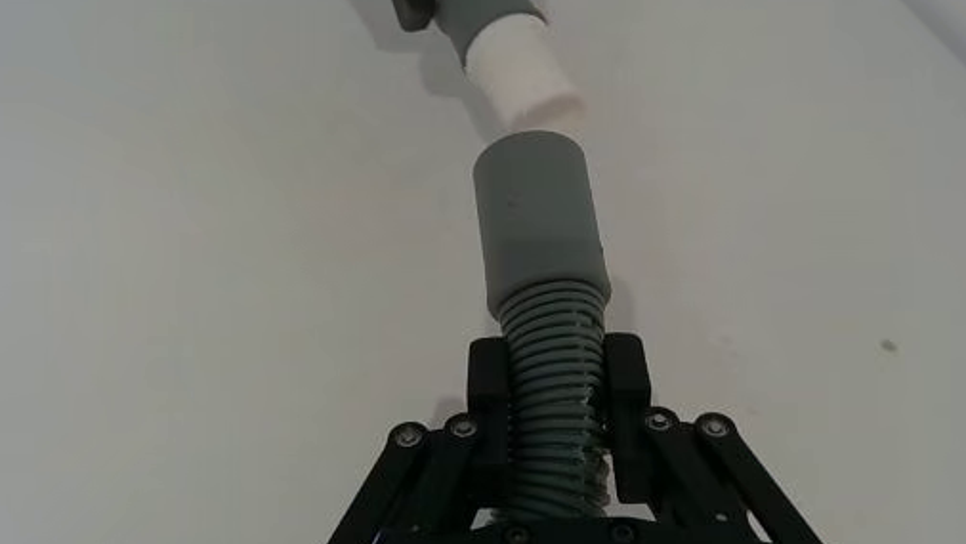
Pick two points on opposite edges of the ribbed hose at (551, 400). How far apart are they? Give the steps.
Actual size ≈ 1.8 cm
Opposite edges: (515, 401), (601, 400)
Apparent size = √((601 − 515)² + (401 − 400)²) = 86 px
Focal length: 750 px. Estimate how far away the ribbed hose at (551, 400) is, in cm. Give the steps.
Depth = focal length × actual size / apparent size = 750 × 1.8 / 86 = 15.7 cm
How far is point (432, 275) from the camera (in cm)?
26.3
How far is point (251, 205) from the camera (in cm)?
26.9
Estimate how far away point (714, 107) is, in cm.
32.6
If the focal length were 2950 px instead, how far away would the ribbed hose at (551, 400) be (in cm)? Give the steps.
Depth = focal length × actual size / apparent size = 2950 × 1.8 / 86 = 61.7 cm
